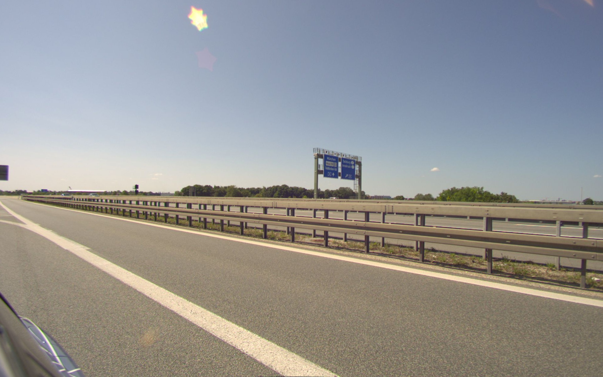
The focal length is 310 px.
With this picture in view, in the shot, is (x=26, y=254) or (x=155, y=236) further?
(x=155, y=236)

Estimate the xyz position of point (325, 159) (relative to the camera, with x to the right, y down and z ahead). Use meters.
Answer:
(5.28, -5.08, 58.15)

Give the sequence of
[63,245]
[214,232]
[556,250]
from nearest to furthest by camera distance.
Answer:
[556,250], [63,245], [214,232]

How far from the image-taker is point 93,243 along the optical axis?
9338 millimetres

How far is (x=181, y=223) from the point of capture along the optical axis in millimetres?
17202

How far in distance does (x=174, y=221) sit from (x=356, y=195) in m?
54.8

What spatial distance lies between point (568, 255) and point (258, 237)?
8.54 metres

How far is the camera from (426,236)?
6439 millimetres

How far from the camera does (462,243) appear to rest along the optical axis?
5.94 m

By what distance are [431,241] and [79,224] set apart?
15939 mm

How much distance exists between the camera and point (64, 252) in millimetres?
7902

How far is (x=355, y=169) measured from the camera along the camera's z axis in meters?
65.8

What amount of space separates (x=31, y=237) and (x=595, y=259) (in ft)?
49.0

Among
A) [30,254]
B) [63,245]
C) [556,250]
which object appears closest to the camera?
[556,250]

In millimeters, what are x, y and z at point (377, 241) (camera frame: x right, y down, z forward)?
(2815, 1844, 10960)

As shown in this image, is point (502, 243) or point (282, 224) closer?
point (502, 243)

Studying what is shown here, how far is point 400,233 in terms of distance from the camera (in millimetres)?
6879

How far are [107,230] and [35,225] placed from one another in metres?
5.61

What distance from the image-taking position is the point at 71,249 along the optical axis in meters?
8.26

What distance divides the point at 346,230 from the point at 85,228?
11474 mm

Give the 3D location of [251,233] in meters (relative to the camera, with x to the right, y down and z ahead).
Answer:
(-1.79, 1.76, 12.28)

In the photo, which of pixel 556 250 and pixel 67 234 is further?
pixel 67 234

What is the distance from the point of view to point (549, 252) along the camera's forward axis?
505 centimetres
